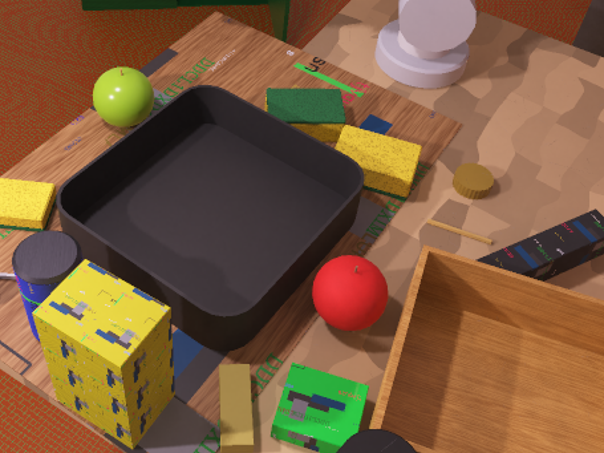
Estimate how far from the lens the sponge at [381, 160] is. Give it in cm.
around 97.7 cm

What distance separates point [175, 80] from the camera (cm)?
around 109.7 cm

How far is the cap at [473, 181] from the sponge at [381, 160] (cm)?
around 12.5 cm

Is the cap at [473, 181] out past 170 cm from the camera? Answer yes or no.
no

